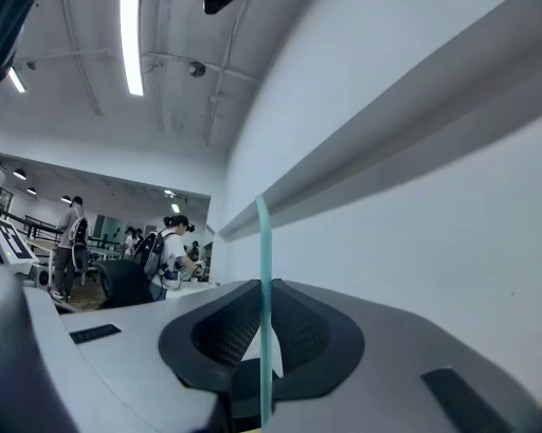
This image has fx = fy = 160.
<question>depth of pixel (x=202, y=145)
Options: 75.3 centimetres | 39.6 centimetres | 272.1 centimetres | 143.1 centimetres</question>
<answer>272.1 centimetres</answer>
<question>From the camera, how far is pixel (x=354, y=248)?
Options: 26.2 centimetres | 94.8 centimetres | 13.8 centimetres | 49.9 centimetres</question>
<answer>49.9 centimetres</answer>
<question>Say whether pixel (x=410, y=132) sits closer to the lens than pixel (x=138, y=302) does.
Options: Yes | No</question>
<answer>Yes</answer>
